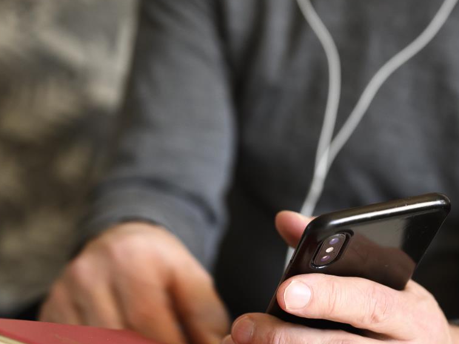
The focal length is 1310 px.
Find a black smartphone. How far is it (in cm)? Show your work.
Position in the image: (366, 246)
Opposite edges: (266, 310), (447, 205)
Apparent span = √((447 − 266)² + (310 − 205)²) = 209 px
Physical span ≈ 9.2 cm
Depth = focal length × physical span ÷ apparent span = 1310 × 9.2 ÷ 209 = 57.7 cm
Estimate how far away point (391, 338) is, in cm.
61.5
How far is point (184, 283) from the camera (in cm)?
79.5
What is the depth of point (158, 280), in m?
0.805
